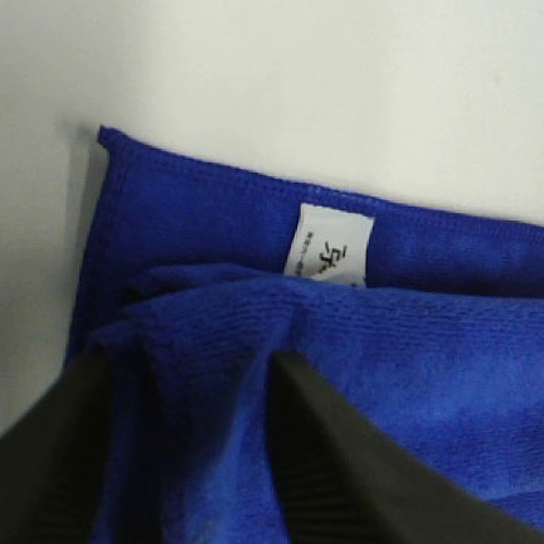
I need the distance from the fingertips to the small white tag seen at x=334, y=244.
2.7 inches
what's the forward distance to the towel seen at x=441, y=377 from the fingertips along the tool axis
1.4 inches
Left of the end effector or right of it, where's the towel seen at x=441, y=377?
right
